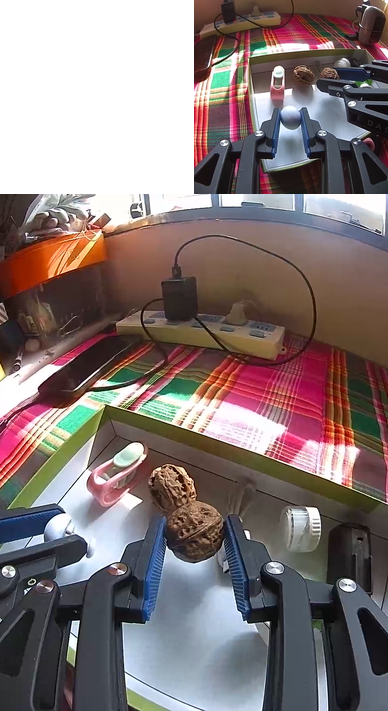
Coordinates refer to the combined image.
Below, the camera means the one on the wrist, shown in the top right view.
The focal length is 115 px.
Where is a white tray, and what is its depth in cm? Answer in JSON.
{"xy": [330, 120], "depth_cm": 14.4}
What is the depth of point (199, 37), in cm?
26.2
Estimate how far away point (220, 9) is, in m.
0.307
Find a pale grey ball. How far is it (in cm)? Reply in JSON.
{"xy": [290, 119], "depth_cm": 10.9}
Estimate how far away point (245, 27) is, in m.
0.287
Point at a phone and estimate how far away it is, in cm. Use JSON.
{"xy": [200, 56], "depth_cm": 19.3}
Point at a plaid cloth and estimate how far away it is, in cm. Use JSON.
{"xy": [215, 86], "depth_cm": 16.4}
